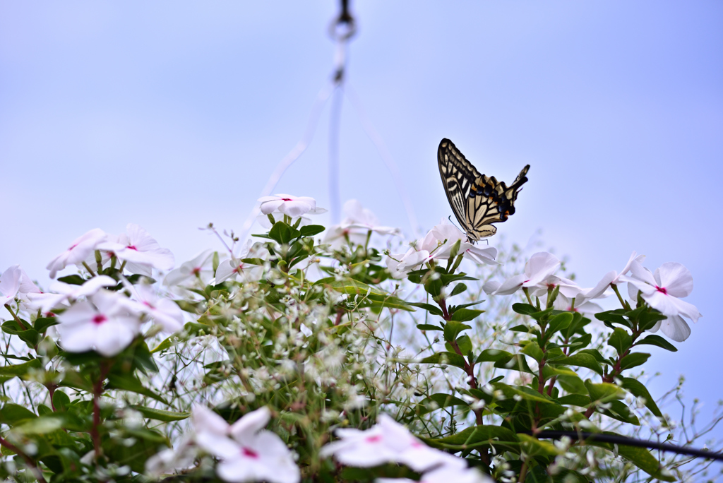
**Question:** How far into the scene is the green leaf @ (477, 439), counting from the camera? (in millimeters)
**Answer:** 415

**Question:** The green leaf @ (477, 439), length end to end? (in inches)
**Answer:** 2.0

